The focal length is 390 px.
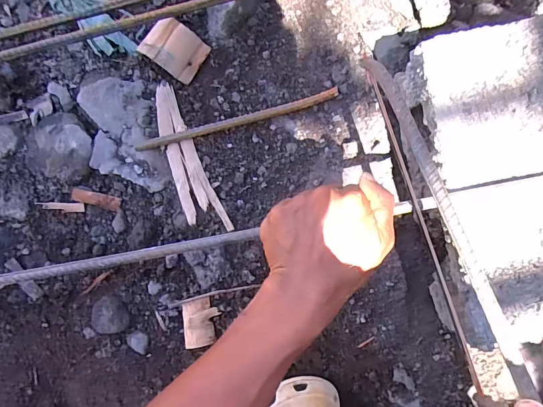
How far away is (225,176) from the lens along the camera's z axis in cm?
47.1

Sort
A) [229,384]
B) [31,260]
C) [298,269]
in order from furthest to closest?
[31,260], [298,269], [229,384]

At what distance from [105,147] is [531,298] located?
464 millimetres

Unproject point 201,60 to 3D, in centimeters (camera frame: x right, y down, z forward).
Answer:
(-8.5, -17.4, 47.9)

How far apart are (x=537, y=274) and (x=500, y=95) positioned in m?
0.160

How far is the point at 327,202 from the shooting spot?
31.3 centimetres

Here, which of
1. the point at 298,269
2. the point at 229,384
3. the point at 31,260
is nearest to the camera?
the point at 229,384

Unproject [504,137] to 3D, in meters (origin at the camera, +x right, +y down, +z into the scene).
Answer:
(0.205, -0.058, 0.345)

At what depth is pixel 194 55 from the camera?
1.553ft

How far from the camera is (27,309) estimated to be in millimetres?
453

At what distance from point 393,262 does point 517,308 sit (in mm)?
138

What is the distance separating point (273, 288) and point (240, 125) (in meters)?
0.235

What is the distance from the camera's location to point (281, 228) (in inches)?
12.68

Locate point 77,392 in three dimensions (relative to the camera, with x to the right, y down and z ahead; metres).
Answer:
(-0.224, 0.217, 0.451)

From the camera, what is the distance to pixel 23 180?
46.0 cm

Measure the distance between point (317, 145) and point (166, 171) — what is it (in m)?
0.183

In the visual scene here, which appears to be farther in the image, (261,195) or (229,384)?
(261,195)

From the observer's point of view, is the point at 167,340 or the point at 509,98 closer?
the point at 509,98

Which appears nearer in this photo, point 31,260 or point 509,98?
point 509,98

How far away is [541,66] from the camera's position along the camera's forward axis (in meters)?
0.343

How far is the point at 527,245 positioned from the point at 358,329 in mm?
201

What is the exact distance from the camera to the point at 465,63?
1.142ft

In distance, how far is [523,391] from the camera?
0.245m
